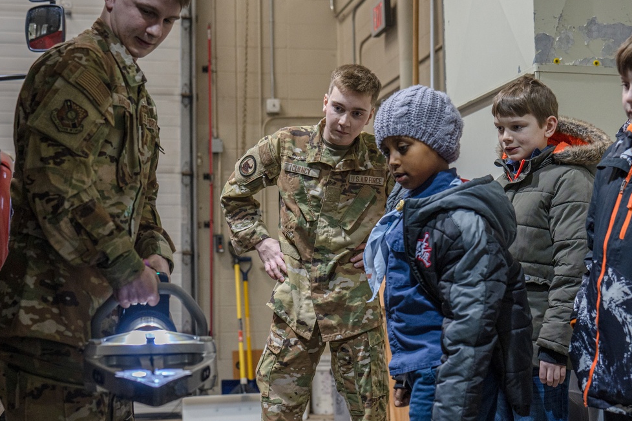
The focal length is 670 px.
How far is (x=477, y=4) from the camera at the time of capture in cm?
313

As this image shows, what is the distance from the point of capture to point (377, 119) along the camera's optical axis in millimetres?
1683

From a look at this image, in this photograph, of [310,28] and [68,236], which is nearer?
[68,236]

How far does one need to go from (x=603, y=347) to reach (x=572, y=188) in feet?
1.84

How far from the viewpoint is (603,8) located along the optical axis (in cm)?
274

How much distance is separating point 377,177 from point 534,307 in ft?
2.55

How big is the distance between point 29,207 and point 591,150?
1.61 metres

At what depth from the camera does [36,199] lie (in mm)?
1262

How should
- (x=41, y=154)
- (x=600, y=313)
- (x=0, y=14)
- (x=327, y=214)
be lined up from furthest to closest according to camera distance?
1. (x=0, y=14)
2. (x=327, y=214)
3. (x=600, y=313)
4. (x=41, y=154)

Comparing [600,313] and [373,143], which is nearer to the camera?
[600,313]

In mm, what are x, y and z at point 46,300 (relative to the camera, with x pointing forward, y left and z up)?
(1338, 536, -180)

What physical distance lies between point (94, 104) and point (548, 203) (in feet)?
4.43

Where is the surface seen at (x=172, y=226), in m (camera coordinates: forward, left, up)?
(5.60, 1.19, -0.14)

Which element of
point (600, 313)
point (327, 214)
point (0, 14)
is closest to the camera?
point (600, 313)

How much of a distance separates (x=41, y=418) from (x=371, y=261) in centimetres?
87

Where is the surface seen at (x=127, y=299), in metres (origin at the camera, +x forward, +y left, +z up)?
(1.29, 0.36, -0.17)

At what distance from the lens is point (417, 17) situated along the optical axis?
13.7 feet

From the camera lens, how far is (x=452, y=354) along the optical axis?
1.44 m

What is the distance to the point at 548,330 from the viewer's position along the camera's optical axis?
1.91 metres

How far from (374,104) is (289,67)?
12.0 feet

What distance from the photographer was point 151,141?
5.20 feet

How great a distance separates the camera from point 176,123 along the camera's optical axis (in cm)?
566
